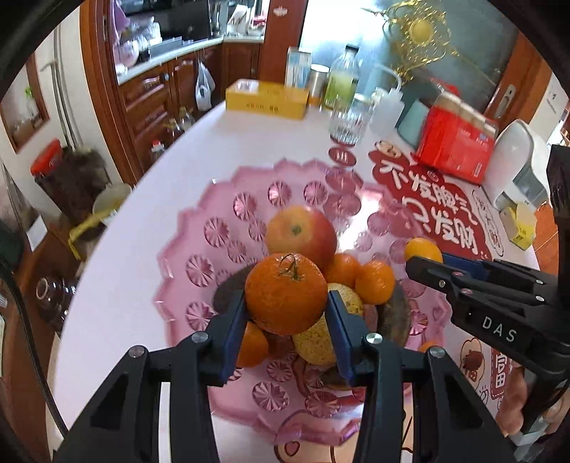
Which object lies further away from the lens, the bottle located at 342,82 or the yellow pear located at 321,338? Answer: bottle
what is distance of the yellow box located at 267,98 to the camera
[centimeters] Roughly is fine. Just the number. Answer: 40
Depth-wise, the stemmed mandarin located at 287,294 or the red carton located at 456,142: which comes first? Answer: stemmed mandarin
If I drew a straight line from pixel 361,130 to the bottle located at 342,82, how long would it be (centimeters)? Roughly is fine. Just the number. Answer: 13
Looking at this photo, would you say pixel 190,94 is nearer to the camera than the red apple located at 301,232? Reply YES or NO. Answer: NO
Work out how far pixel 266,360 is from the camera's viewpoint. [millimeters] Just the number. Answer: 170
